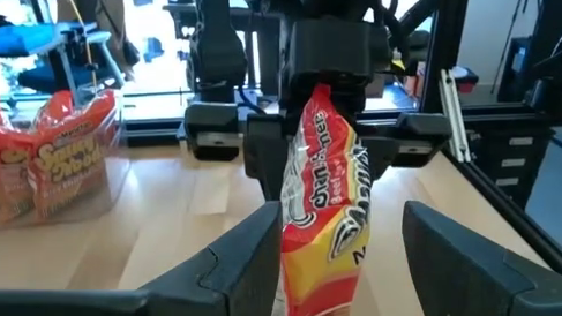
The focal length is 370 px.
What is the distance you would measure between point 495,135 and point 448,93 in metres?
0.150

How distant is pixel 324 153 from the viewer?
157 mm

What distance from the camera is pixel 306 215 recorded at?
13.4cm

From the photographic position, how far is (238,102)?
63.6cm

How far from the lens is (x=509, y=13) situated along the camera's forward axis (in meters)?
2.894

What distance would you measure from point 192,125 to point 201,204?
241mm

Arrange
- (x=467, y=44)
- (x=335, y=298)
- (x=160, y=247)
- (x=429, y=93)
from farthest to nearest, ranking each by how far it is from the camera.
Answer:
(x=467, y=44)
(x=429, y=93)
(x=160, y=247)
(x=335, y=298)

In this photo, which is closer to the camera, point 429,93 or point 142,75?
point 429,93

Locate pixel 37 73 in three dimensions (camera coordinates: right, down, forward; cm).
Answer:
(-140.6, -49.3, 223.5)

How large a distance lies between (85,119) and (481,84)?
341.9 cm

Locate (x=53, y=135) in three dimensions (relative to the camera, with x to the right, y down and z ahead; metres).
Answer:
(-0.239, -0.024, 0.409)

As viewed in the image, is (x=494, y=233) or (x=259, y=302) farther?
(x=494, y=233)

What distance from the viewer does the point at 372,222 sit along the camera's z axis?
1.417 ft

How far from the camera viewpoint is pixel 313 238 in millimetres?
124

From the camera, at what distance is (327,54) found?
0.208m

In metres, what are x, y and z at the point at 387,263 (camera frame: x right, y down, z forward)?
(0.108, 0.107, 0.374)

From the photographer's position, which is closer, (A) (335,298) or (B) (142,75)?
(A) (335,298)

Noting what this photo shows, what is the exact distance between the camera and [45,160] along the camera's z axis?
0.411 m

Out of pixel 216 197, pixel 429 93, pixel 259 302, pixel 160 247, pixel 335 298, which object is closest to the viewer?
pixel 259 302

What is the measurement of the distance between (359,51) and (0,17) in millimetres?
2219

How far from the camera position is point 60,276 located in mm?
374

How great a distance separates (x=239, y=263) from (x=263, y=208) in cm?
3.3

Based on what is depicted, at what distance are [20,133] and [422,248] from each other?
1.441 feet
